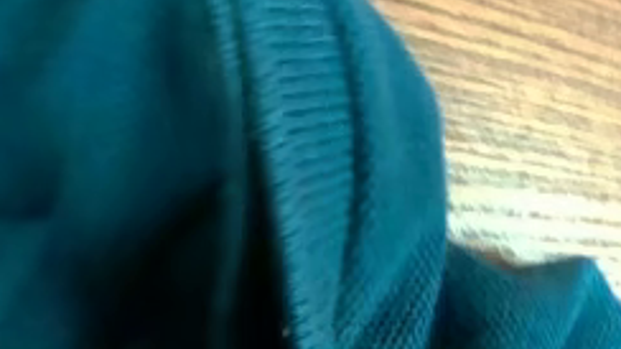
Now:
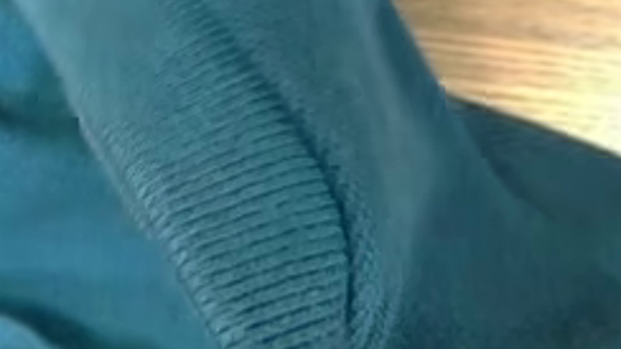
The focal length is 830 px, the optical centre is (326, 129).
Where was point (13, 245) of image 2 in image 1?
out of view
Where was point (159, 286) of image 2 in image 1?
out of view
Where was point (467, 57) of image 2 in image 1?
out of view
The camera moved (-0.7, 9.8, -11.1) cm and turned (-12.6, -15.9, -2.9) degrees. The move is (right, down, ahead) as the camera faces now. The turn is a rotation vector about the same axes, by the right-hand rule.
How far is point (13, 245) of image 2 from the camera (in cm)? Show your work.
Match in image 1: out of view, so can't triangulate
Depth by eye ≈ 19.4 cm
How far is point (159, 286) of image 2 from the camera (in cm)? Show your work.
Match in image 1: out of view, so can't triangulate
Depth by eye ≈ 20.7 cm
